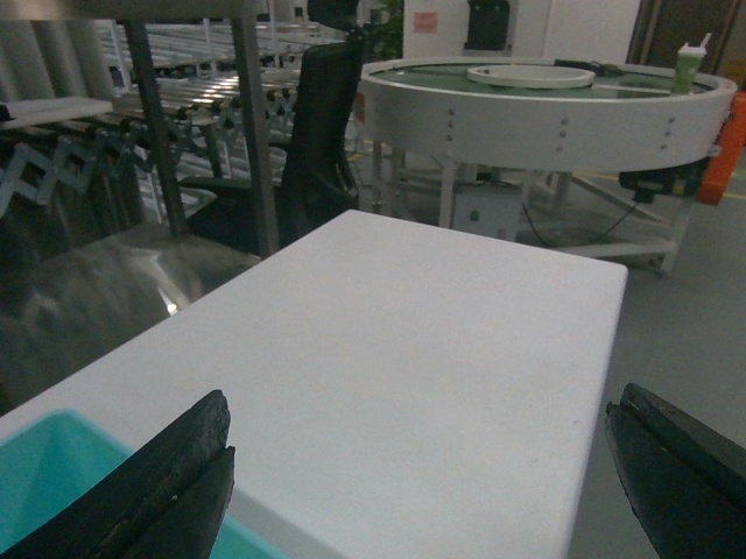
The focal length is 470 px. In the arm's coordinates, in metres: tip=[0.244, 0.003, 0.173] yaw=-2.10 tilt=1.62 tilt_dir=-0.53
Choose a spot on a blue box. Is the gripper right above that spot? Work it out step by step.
Blue box: at (48, 466)
Where the gripper would land: below the image
Offset right in the image ≈ -0.227 m
Offset up in the image ≈ 0.140 m
Image right, in the arm's axes = (cos(yaw), sin(yaw)) = (cos(-2.10), sin(-2.10)) = (-0.505, -0.863)
Image up, in the arm's axes = (-sin(yaw), cos(yaw)) = (0.863, -0.505)
Move = offset right * image right + offset up * image up = -0.227 * (-0.505, -0.863) + 0.140 * (0.863, -0.505) = (0.235, 0.125) m
Goal = tip + move = (0.244, 0.003) + (0.235, 0.125) = (0.479, 0.128) m
Length of the move = sqrt(0.235^2 + 0.125^2) = 0.266 m
Lined up (within 0.02 m)? 0.266 >= 0.02, so no
